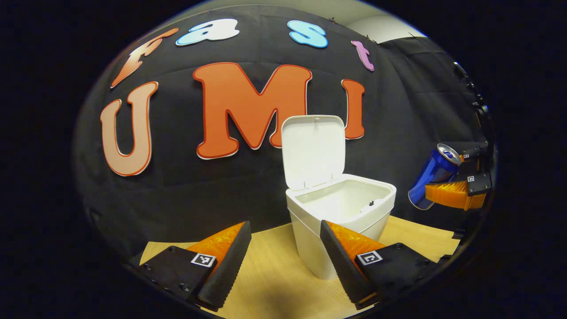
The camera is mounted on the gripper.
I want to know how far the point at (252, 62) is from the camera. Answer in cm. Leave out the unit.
31.6
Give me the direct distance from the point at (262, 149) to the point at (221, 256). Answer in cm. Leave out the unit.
37.0
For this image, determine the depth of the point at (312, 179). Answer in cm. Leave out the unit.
37.8
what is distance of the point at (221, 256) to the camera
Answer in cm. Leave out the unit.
7.0
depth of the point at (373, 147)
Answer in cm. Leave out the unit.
63.6
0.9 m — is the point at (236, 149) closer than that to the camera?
yes
